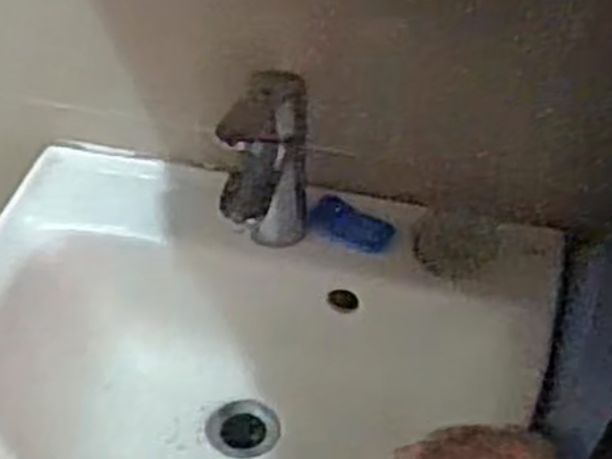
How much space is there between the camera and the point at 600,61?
0.723 m

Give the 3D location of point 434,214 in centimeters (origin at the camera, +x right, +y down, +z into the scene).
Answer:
(10.8, -1.2, 83.6)

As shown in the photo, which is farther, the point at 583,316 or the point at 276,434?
the point at 276,434

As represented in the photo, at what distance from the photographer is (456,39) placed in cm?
81.4

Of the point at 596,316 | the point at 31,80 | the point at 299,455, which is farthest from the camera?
the point at 31,80

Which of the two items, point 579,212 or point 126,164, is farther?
point 126,164

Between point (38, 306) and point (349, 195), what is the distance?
11.14 inches

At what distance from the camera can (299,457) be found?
2.677 ft

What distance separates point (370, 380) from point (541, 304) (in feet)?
0.502

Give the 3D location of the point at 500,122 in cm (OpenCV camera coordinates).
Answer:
(15.6, -8.6, 79.4)

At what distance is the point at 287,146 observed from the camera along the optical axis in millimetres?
778

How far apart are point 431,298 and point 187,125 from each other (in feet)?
0.910

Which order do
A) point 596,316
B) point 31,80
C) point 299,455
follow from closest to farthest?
point 596,316 → point 299,455 → point 31,80

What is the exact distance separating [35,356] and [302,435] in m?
0.235

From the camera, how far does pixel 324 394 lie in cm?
82.7

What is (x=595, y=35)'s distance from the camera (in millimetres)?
726

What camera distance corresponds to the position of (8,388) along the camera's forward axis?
83.7 cm

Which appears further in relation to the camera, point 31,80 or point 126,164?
point 31,80

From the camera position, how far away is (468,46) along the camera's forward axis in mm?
809

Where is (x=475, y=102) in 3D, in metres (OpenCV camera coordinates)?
(0.138, -0.103, 0.810)

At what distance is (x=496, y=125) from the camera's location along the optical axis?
798mm

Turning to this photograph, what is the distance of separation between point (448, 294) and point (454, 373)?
6.5cm

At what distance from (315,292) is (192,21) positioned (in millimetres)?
264
